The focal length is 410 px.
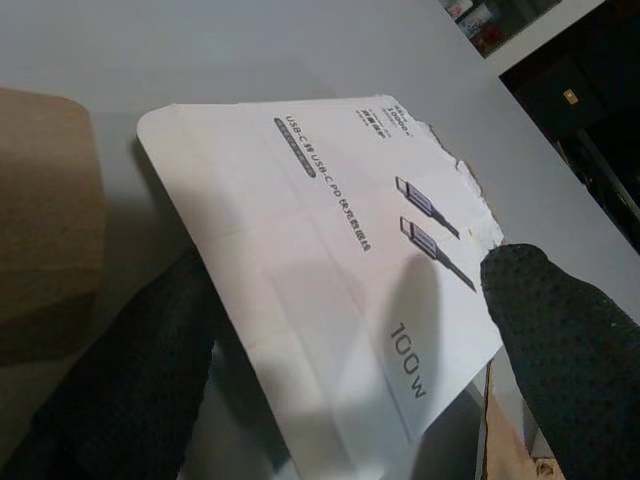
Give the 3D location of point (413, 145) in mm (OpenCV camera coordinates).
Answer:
(36, -36, 153)

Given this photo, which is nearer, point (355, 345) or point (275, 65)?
point (355, 345)

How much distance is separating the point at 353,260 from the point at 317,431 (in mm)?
43

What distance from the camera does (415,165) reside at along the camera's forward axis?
14.5cm

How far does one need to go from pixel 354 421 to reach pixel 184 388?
0.119 ft

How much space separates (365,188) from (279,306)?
0.176 feet

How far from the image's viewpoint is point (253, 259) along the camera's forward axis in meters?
0.084

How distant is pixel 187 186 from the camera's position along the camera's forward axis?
0.086 metres

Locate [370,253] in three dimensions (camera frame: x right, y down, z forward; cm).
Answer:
(1.4, 0.4, 11.0)

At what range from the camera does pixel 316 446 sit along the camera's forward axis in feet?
0.256

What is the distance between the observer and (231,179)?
0.301 feet

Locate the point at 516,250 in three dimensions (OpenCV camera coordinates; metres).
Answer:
(0.043, 0.002, 0.087)

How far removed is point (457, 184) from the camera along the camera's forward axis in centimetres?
15.3

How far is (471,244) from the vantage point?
13.4 cm

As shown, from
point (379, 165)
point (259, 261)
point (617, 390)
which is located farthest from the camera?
point (379, 165)

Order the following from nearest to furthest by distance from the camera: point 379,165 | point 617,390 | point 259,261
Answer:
point 617,390, point 259,261, point 379,165

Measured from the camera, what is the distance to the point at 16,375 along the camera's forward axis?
69mm

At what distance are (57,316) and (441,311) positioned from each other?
0.093 metres

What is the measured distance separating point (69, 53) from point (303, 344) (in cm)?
9.3

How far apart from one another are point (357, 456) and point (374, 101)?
0.407ft

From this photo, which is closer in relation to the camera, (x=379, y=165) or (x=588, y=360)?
(x=588, y=360)

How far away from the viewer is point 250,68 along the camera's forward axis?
0.150 metres

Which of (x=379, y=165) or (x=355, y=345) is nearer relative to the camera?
(x=355, y=345)
